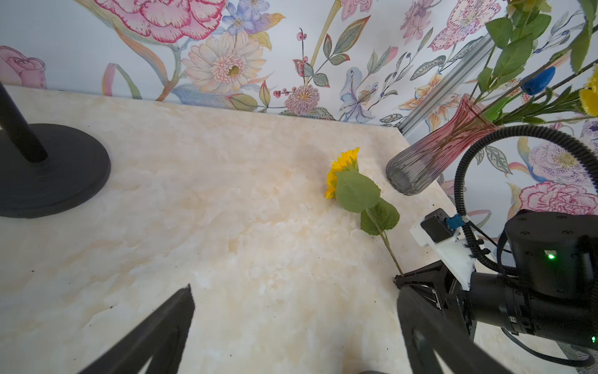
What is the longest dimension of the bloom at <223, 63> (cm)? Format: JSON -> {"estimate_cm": 13.2}
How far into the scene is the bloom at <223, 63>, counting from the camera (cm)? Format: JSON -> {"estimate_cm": 36.9}
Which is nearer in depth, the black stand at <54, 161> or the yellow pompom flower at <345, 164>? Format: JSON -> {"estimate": "black stand"}
